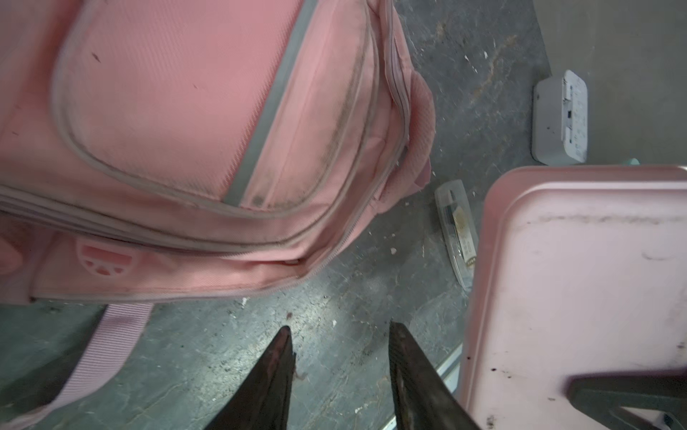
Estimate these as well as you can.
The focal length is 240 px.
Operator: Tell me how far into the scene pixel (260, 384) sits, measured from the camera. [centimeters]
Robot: 6.5 centimeters.
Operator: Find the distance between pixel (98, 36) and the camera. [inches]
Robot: 4.7 inches.
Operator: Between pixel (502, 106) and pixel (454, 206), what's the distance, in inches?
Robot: 7.9 inches.
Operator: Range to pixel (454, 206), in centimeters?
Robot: 30.9 centimeters.
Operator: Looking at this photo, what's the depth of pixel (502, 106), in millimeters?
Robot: 385 millimeters.
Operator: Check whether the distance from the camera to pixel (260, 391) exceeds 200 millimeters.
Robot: Nope.
